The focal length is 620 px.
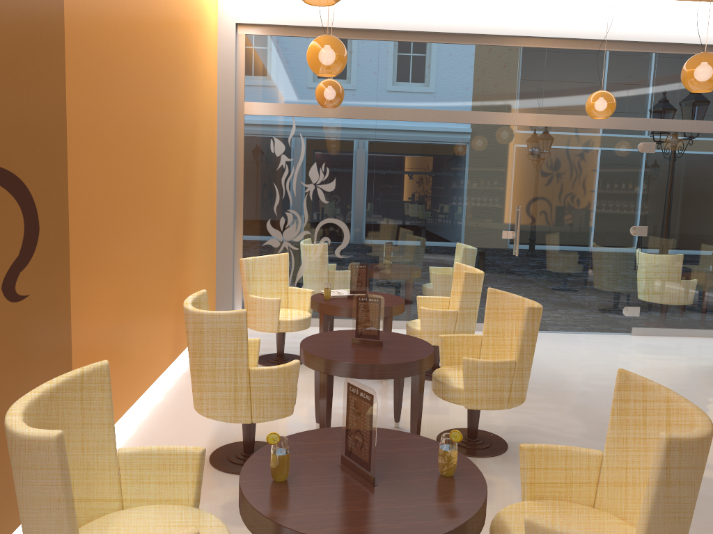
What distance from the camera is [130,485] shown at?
233cm

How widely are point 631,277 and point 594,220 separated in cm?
87

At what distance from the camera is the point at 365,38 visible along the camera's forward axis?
712 centimetres

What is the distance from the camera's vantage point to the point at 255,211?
7.34 meters

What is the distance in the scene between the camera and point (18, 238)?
2.73m

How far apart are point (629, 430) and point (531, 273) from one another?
5.30m

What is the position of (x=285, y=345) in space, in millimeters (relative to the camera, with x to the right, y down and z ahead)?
(-763, 837, 6599)

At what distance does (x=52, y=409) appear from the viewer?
209 centimetres

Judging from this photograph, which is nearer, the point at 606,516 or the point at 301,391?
the point at 606,516

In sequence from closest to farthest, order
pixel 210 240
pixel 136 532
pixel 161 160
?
pixel 136 532, pixel 161 160, pixel 210 240

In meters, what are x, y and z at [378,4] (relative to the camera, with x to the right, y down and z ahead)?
(0.25, -2.98, 7.00)

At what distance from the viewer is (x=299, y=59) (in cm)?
713

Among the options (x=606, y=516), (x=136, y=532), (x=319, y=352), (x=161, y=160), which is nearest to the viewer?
(x=136, y=532)

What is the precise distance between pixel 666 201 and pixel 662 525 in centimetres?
651

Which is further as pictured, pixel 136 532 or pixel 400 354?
pixel 400 354

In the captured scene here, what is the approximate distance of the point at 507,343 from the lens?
431 centimetres

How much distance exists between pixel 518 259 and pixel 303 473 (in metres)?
5.81

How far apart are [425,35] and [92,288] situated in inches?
200

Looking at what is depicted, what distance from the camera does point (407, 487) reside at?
212cm

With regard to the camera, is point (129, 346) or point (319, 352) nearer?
point (319, 352)

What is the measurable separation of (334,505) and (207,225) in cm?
516

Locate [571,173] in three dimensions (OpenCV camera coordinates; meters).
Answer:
(2.57, -1.12, 7.40)

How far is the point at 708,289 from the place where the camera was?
764cm
